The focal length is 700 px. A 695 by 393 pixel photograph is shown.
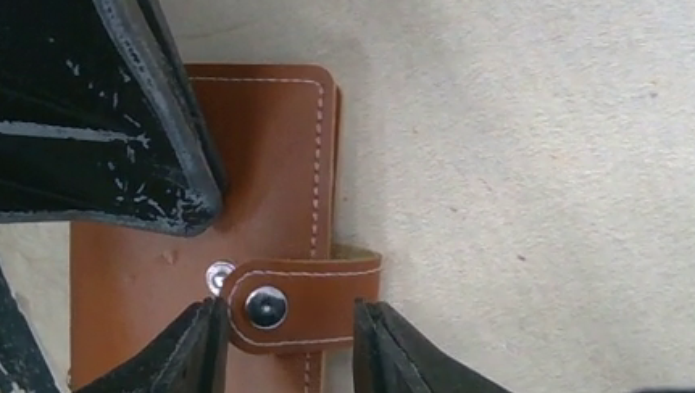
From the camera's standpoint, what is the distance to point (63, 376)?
212 mm

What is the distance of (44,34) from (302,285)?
0.079m

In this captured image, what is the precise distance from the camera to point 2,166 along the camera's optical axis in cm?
12.6

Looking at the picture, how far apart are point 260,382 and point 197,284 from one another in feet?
0.095

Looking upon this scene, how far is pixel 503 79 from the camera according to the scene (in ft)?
0.560

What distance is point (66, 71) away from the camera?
0.115 m

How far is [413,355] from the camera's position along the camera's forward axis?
0.345ft

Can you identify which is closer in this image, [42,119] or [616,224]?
[42,119]

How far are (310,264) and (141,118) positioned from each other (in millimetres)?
54

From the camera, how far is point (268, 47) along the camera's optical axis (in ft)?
0.601

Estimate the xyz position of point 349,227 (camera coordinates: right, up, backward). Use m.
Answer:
(0.000, -0.008, -0.184)

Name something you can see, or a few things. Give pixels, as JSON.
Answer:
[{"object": "metal stud", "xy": [216, 277]}]

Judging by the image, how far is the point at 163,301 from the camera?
0.180 metres

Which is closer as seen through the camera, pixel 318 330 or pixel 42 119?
pixel 42 119

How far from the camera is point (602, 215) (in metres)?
0.170

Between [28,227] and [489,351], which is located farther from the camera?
[28,227]

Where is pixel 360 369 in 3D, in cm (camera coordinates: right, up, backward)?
(0.2, -3.7, -15.4)
